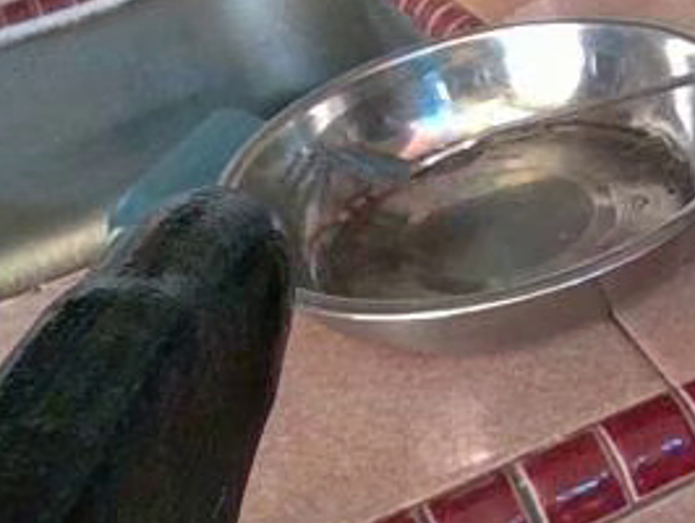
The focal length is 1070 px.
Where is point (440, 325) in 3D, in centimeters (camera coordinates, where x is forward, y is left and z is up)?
(23.1, -2.1, -1.4)

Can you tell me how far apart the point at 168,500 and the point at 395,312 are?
0.153 metres

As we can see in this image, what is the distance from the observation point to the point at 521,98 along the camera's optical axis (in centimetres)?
33.0

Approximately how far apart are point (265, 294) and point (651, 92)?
23.1cm

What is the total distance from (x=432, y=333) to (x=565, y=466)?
0.042 meters

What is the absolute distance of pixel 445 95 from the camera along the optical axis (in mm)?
335

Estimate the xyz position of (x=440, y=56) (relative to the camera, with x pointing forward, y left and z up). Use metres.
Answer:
(0.336, -0.030, 0.066)

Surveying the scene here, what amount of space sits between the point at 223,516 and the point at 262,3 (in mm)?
573

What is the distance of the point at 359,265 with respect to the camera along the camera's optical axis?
0.955 feet

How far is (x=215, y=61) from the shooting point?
2.141 ft

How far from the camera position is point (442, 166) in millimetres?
327

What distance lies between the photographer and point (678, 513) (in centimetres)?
21.8

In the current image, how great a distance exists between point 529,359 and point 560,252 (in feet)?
0.134

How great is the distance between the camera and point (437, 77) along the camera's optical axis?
335 millimetres

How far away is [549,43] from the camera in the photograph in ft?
1.071

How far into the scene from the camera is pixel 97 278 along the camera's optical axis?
86mm

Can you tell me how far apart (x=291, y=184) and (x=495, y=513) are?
126 millimetres

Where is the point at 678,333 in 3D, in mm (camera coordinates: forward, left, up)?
(238, -77, -17)
